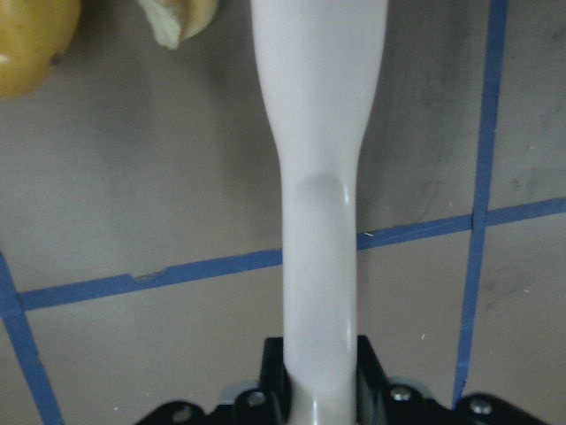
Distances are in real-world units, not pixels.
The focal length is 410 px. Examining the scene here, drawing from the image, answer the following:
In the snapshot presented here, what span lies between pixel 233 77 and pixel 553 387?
320mm

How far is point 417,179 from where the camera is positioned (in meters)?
0.21

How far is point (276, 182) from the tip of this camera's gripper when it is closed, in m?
0.08

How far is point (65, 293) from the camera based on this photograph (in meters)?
0.19

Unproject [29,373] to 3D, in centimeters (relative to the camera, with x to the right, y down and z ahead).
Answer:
(-12.5, 7.8, 20.0)

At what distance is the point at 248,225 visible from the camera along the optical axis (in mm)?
201

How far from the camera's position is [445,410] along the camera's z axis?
0.11 m

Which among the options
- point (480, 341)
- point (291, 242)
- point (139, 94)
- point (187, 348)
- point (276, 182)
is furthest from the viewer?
point (480, 341)

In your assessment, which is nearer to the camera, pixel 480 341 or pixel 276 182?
pixel 276 182

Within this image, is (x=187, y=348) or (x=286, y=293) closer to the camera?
(x=286, y=293)

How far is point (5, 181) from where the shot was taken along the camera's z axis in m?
0.17

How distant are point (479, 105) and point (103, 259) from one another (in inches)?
7.82

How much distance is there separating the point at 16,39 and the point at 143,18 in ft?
0.17

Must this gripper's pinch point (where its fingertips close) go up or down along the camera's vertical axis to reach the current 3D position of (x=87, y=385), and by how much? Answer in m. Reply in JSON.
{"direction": "down", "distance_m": 0.030}

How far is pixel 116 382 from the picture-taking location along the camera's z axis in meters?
0.21

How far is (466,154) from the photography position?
0.22 meters

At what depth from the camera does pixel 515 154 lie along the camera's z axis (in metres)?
0.22

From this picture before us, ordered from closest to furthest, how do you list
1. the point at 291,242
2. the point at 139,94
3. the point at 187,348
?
the point at 291,242, the point at 139,94, the point at 187,348

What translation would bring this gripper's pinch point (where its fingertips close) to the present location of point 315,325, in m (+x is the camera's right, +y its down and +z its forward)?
(-0.003, -0.024, -0.034)

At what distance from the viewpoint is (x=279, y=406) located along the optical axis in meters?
0.12

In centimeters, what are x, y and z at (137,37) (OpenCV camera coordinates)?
(-5.8, -6.9, 16.1)

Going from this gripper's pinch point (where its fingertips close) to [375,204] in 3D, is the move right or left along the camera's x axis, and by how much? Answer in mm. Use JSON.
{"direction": "right", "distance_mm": 35}

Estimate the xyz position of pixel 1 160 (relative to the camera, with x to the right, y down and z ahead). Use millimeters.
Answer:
(-114, -21, 165)

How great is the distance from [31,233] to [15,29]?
9.2 centimetres

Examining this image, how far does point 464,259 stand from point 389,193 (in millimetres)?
70

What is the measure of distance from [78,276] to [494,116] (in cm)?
22.0

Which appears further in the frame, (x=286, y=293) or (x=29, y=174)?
(x=29, y=174)
